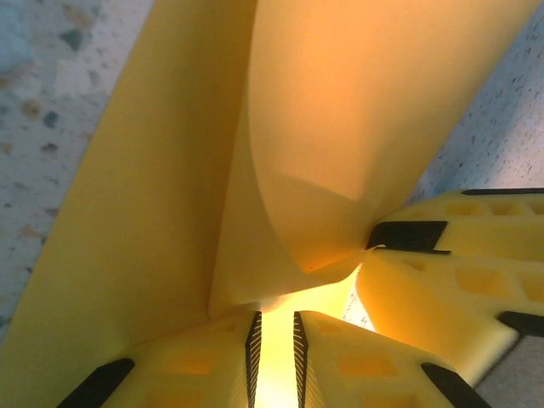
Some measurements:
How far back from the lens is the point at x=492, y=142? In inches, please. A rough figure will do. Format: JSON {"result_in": 6}
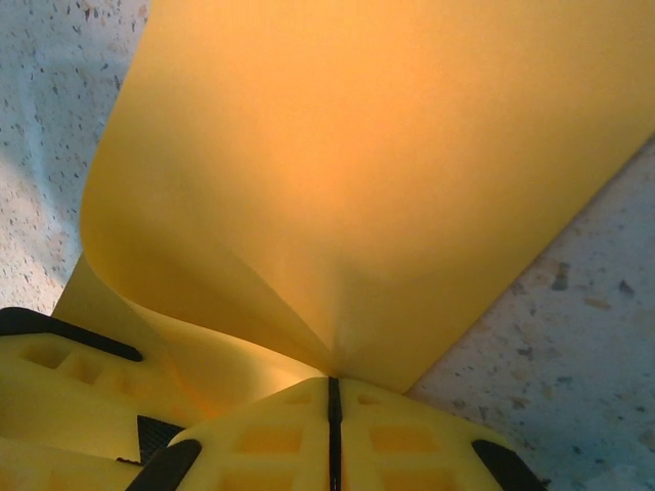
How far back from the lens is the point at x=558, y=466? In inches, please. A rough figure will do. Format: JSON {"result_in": 3}
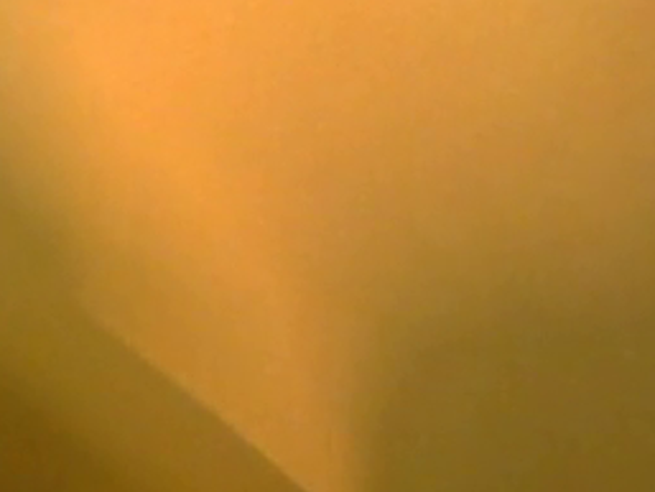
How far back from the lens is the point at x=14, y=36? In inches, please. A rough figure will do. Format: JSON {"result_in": 4}
